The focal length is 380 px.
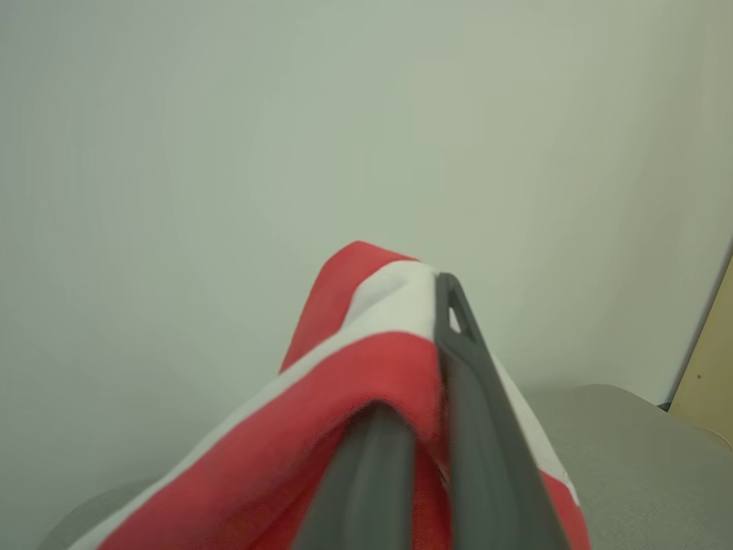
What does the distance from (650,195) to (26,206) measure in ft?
3.125

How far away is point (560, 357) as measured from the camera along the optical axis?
778mm

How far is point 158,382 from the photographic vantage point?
558 millimetres

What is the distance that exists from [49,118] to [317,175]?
273mm

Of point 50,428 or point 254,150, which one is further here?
point 50,428

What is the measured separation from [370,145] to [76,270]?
0.378 meters

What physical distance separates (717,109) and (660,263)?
0.322 meters

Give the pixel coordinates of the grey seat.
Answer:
[650, 459]

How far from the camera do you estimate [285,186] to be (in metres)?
0.493

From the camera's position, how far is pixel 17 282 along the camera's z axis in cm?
45.4

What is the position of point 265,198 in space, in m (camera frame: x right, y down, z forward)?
(-0.124, -0.096, 0.492)

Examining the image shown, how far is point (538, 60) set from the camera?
50.9 cm

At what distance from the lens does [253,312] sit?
1.822 ft

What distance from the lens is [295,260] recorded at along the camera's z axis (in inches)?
21.20

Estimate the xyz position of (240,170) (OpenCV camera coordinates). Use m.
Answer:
(-0.149, -0.126, 0.471)

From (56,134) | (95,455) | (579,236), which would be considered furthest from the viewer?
(579,236)

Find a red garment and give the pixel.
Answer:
(353, 382)

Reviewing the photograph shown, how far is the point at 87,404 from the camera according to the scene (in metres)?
0.539
